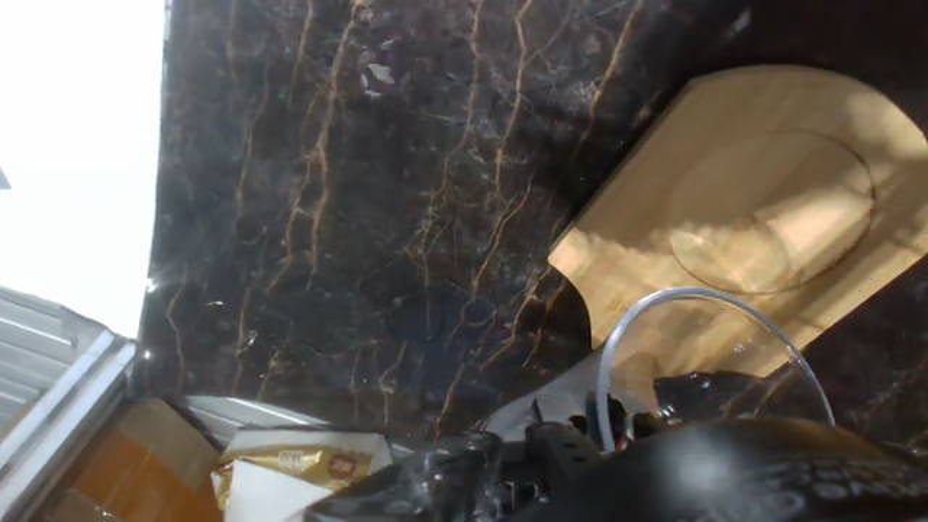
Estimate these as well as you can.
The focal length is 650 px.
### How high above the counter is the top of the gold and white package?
Around 44 mm.

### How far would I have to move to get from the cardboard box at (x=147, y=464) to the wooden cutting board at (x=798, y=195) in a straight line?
Around 445 mm.

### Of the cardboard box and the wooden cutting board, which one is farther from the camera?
The cardboard box.

